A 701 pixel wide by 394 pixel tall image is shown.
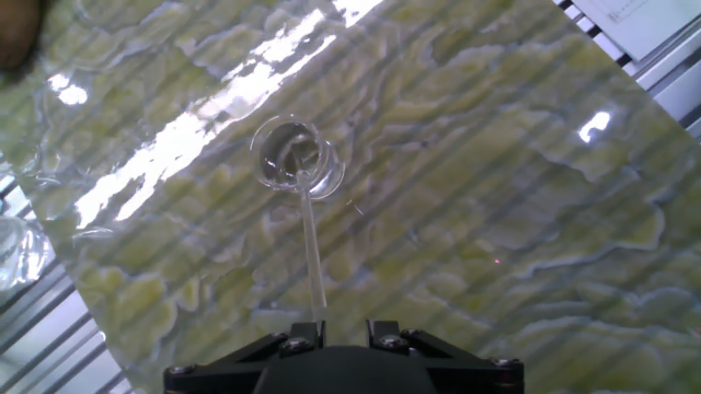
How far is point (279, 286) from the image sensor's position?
520 mm

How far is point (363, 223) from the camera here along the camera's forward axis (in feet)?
1.67

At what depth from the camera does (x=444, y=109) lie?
1.659ft

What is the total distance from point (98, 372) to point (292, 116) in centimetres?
35.9

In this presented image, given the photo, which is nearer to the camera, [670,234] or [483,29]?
[670,234]

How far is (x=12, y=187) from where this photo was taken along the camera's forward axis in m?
0.62

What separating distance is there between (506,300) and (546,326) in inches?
1.59

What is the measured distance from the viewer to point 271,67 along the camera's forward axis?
1.829ft

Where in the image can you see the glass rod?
(309, 241)

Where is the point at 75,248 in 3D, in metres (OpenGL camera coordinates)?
(-0.327, -0.066, -0.584)

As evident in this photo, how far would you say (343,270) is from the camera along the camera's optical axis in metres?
0.51

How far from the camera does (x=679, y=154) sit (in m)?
0.45

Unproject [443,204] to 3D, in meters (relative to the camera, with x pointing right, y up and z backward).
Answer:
(0.089, -0.011, -0.493)

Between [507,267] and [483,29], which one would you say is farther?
[483,29]

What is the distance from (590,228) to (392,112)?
0.725 ft

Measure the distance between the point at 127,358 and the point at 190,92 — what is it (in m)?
0.31

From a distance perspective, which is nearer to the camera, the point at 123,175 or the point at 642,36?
the point at 642,36

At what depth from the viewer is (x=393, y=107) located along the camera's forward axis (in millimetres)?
518
